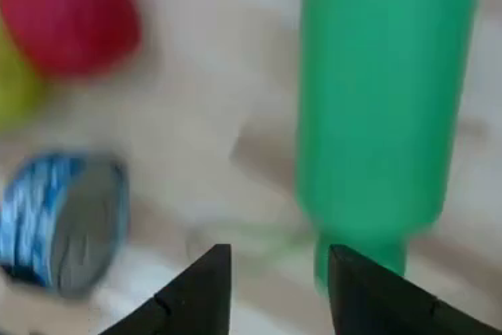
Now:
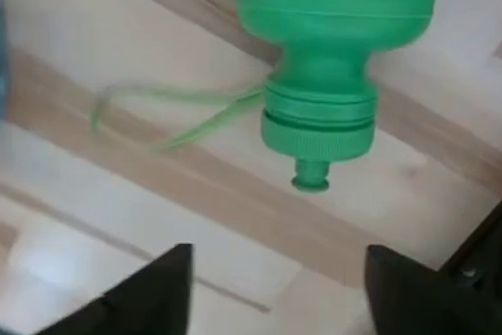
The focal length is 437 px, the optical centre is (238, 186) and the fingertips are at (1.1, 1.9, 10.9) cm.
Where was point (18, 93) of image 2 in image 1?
[134, 224]
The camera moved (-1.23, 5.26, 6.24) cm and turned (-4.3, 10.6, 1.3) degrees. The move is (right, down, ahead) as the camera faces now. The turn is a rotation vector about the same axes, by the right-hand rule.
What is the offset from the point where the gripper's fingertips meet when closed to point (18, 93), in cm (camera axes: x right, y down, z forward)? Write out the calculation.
Match in image 1: (134, 224)
Lens distortion: small
Without the rotation = (134, 224) rotated by (4.3, -10.6, -1.3) degrees = (45, 196)
Disparity in y = 196 - 93 = 103 px
Pixels from centre = 196 - 186 = 10 px
Depth = (focal length * move down - pixels from centre * move ahead) / disparity = (437 * 5.26 - 10 * 6.24) / 103 = (2298.62 - 62.4) / 103 = 2236.22 / 103 = 21.7 cm
Right of the camera = (x - centre x) * depth / focal length = (18 - 238) * 21.7 / 437 = -10.9 cm
Down from the camera = (y - centre y) * depth / focal length = (93 - 186) * 21.7 / 437 = -4.6 cm
From the fingertips = (right, down, depth) - fingertips = (-10.9, -4.6, 21.7) - (1.1, 1.9, 10.9) = (-12.0, -6.5, 10.8) cm
Between the fingers? no
